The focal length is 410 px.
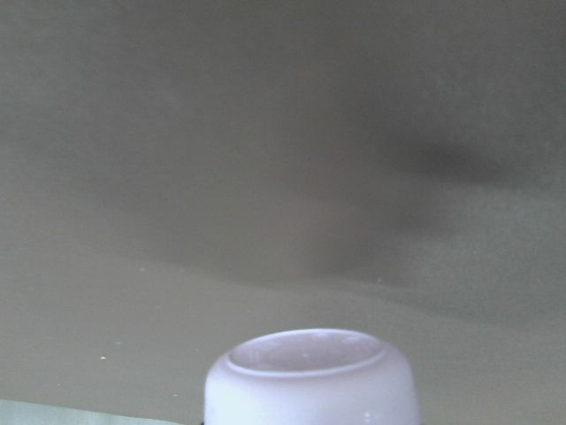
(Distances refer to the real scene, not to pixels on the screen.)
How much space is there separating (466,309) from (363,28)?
0.397 feet

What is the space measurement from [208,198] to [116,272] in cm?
6.4

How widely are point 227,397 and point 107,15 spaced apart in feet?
0.30

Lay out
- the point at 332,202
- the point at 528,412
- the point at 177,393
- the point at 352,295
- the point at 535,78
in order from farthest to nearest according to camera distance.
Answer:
the point at 177,393 > the point at 528,412 > the point at 352,295 > the point at 332,202 > the point at 535,78

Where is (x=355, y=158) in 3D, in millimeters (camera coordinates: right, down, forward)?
(16, -13, 91)

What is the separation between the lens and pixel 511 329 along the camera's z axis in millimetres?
164

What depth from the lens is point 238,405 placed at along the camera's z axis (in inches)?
4.12

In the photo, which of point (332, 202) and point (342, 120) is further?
point (332, 202)

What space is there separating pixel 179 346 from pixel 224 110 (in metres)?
0.17

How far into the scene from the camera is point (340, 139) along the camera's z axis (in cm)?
8.6

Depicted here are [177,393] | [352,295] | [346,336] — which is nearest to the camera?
[346,336]

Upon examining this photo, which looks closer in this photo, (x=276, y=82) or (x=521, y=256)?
(x=276, y=82)

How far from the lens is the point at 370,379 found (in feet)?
0.34

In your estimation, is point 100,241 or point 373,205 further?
point 100,241

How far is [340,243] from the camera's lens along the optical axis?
4.77 inches

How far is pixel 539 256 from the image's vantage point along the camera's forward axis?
0.388 feet

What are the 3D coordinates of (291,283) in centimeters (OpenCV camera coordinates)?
(0.3, 2.4, 14.5)

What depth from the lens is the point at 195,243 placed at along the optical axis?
0.13 metres

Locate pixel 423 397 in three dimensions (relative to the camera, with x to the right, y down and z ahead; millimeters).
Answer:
(91, 118, 267)

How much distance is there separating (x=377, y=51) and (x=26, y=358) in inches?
11.70

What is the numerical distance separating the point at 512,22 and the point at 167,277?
12.7cm

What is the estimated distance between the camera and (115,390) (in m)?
0.33

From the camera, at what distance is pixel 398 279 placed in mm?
136
